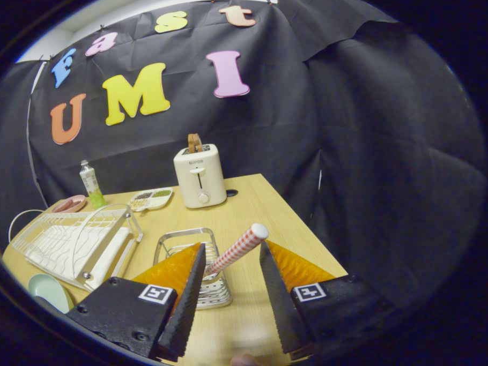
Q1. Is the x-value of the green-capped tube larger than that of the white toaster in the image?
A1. No.

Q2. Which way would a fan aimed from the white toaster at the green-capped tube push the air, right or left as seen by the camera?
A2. Left.

